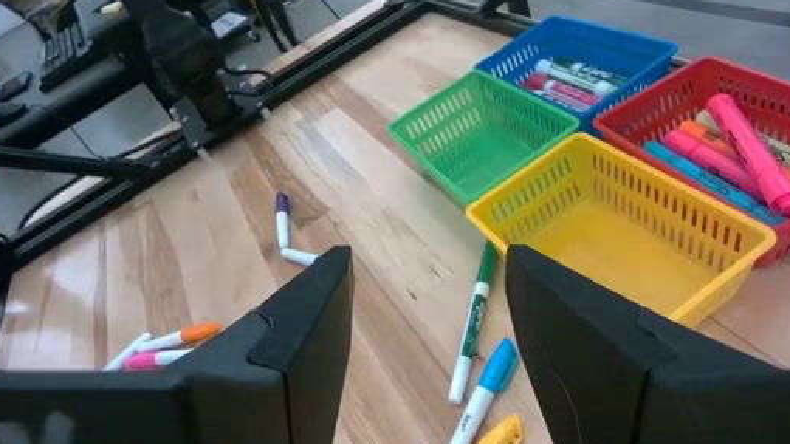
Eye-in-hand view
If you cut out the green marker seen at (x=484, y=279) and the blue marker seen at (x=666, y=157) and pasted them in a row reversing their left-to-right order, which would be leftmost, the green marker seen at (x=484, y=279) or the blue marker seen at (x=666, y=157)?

the blue marker

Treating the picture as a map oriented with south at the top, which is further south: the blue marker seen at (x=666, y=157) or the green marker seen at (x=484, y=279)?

the blue marker

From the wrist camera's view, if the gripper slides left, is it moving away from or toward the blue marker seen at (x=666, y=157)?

away from

